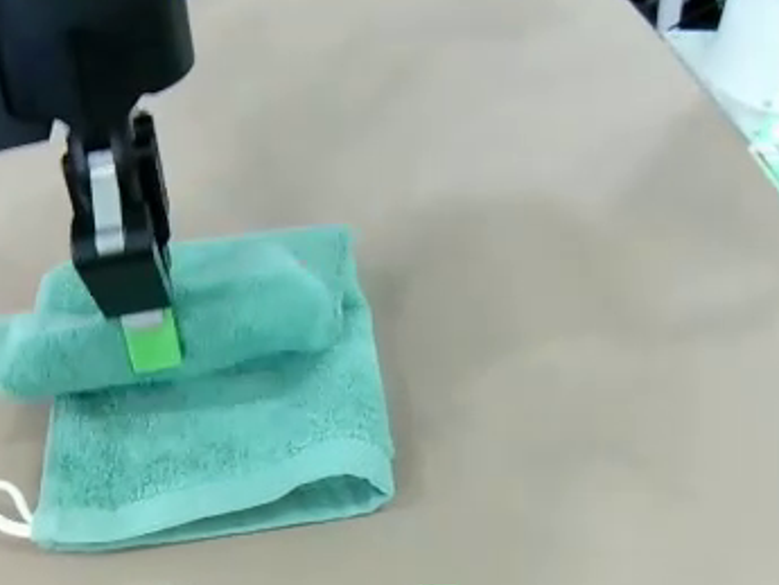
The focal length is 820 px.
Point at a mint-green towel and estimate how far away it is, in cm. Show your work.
Position in the image: (258, 437)
Edge pixels: (50, 416), (375, 362)
Size in pixels = √((375 - 50)² + (416 - 362)²) = 329 px
Real size ≈ 16.7 cm
Depth = focal length × real size / size in pixels = 820 × 16.7 / 329 = 41.6 cm
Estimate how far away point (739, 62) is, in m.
0.713
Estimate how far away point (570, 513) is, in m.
0.343
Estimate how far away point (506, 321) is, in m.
0.415
